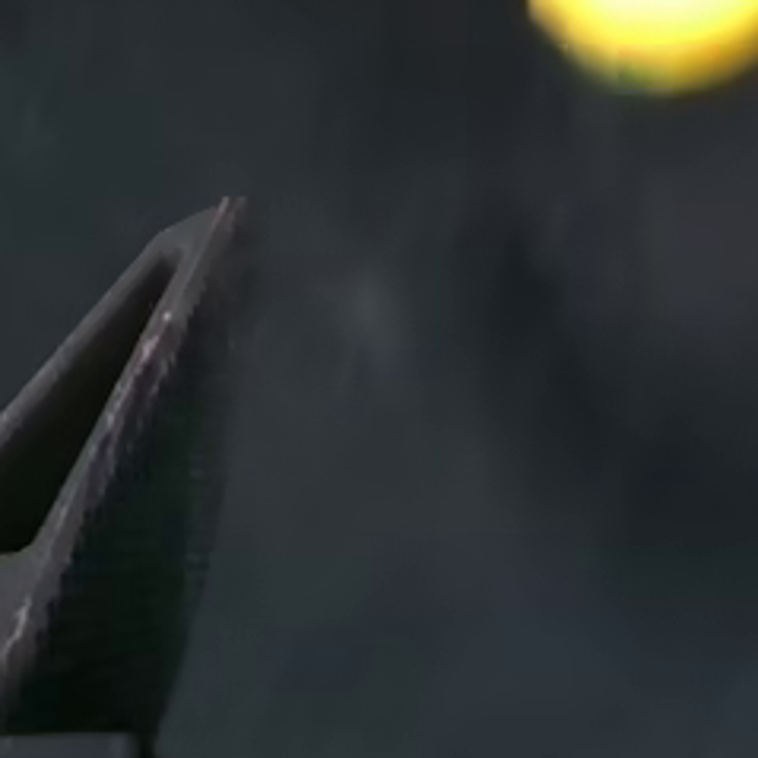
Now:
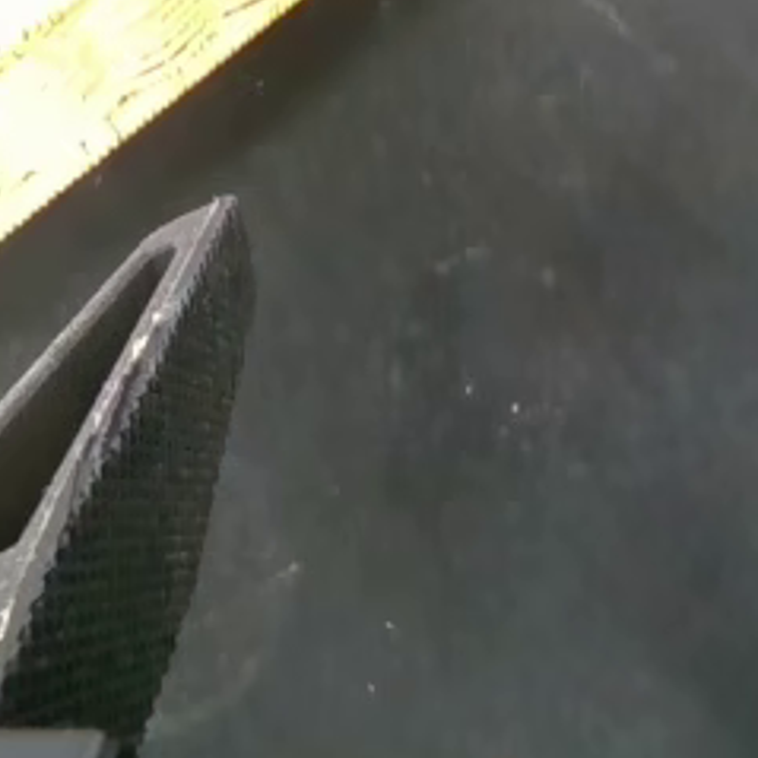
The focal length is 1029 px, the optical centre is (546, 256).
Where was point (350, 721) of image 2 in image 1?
out of view
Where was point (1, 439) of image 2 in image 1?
on the gripper
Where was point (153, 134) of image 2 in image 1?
out of view
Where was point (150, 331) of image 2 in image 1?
on the gripper
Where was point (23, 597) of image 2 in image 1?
on the gripper
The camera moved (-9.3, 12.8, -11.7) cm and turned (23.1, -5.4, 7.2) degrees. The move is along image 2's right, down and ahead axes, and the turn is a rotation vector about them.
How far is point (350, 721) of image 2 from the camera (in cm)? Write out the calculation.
In image 1: out of view, so can't triangulate
Depth ~ 23.1 cm
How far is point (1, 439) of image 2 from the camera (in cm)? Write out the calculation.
In image 1: it moves with the camera, so can't triangulate
Depth ~ 7.7 cm
